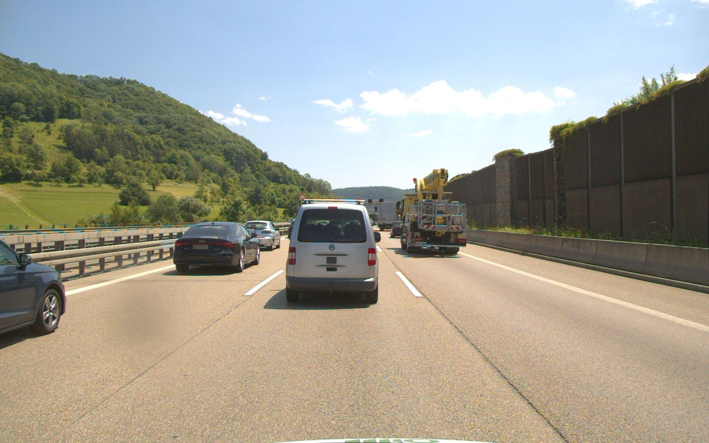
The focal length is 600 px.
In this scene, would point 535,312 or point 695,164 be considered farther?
point 695,164

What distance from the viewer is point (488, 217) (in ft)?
157

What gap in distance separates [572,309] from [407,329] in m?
3.63

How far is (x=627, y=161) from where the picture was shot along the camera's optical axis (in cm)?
2301

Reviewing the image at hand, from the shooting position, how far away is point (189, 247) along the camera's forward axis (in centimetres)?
1614

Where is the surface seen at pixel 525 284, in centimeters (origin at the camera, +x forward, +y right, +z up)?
(1481, 411, -157)

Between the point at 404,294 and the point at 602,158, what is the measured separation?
16.3 m

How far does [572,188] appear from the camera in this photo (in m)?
28.7

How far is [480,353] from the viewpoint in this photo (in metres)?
6.93

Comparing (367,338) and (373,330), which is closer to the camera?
(367,338)

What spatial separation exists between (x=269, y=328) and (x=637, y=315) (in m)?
6.10

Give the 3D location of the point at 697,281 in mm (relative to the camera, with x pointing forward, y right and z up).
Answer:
(14397, 8134, -1457)

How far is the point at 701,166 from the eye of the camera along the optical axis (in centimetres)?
1800

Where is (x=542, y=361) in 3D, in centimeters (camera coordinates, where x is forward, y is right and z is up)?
(651, 199, -150)

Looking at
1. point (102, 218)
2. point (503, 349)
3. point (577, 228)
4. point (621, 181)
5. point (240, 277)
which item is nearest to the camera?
point (503, 349)

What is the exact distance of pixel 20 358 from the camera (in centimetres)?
649

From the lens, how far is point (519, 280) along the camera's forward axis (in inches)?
625

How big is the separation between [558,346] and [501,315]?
2.39 meters

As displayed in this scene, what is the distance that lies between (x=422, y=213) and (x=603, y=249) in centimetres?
967

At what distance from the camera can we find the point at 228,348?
23.4ft

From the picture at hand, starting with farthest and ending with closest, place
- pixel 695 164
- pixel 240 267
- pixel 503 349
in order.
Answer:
pixel 695 164
pixel 240 267
pixel 503 349

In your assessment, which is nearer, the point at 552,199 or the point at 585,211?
the point at 585,211

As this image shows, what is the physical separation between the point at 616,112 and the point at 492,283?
1254 cm
